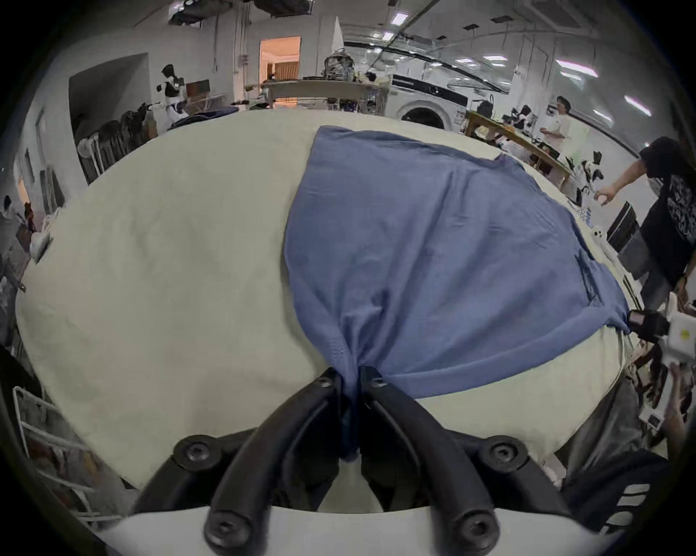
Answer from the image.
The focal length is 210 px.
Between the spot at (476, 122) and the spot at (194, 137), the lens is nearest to the spot at (194, 137).
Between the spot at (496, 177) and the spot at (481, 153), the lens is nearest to the spot at (496, 177).
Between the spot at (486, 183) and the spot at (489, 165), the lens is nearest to the spot at (486, 183).
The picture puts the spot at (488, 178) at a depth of 33.6 cm.
